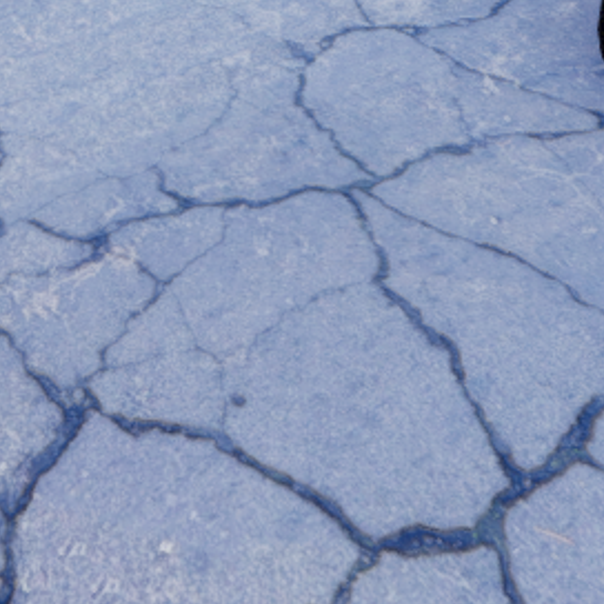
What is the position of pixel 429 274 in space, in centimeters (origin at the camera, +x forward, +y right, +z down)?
(209, 35, -10)

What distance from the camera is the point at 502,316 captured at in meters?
2.01

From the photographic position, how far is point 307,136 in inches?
97.1

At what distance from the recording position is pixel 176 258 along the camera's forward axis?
209 cm

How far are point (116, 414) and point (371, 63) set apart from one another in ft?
5.70

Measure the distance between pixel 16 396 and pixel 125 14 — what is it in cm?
194

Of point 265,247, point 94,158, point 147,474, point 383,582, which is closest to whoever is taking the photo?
point 383,582

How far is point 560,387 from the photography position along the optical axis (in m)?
1.88

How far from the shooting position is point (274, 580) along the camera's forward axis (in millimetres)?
1573

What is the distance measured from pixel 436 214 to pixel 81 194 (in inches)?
44.9

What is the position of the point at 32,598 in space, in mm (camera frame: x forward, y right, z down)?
(1522, -557, 588)

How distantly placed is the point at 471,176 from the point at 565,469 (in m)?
0.99

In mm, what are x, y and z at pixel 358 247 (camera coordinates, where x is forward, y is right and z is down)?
(2147, 160, -177)

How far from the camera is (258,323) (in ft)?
6.44

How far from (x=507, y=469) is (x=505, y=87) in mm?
1535

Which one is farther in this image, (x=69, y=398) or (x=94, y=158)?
(x=94, y=158)

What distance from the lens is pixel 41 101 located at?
256 cm

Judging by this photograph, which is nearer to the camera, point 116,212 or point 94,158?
point 116,212

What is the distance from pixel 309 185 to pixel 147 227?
55cm

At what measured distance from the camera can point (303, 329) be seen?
1.96 meters

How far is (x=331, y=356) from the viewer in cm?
191

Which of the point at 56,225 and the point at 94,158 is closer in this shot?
the point at 56,225

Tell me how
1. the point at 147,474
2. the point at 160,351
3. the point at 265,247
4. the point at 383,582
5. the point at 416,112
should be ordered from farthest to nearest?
1. the point at 416,112
2. the point at 265,247
3. the point at 160,351
4. the point at 147,474
5. the point at 383,582
